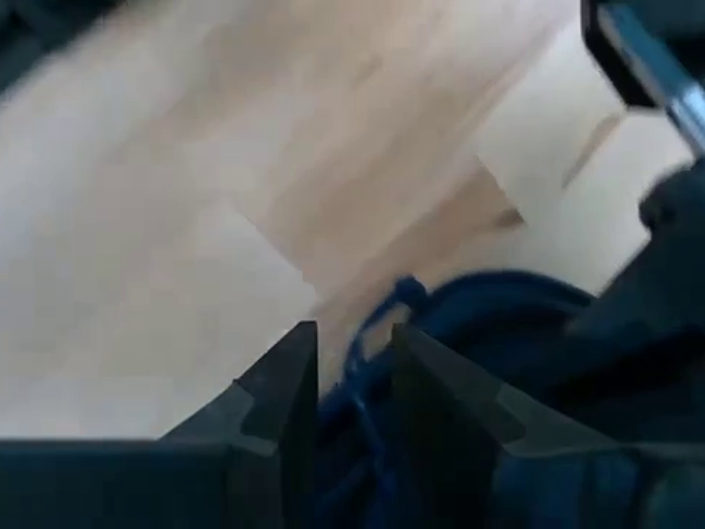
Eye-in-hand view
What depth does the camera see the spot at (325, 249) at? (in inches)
Around 5.7 in.
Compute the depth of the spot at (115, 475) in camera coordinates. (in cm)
Around 3.3 cm.
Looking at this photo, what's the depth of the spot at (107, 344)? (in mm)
Around 122 mm.
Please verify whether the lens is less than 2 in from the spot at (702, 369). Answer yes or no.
No.
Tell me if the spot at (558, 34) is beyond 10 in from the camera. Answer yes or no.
No.
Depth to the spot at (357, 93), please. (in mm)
Around 147 mm.
